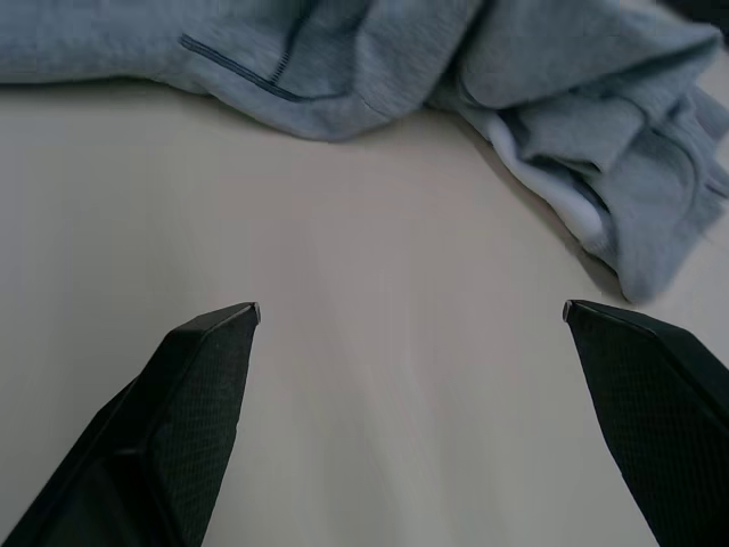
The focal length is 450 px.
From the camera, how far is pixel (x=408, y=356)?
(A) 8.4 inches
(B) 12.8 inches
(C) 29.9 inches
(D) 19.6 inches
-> (A)
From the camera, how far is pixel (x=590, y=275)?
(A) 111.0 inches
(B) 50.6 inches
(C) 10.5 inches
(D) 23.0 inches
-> (C)
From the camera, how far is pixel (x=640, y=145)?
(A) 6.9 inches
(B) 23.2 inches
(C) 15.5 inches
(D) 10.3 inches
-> (D)
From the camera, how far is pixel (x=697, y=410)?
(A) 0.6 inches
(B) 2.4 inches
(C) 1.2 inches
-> (B)
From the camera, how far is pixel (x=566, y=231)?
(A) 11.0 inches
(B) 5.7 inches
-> (A)
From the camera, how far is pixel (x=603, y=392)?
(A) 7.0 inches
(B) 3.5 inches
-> (B)
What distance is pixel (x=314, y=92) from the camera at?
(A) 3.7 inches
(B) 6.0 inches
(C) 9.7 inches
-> (C)
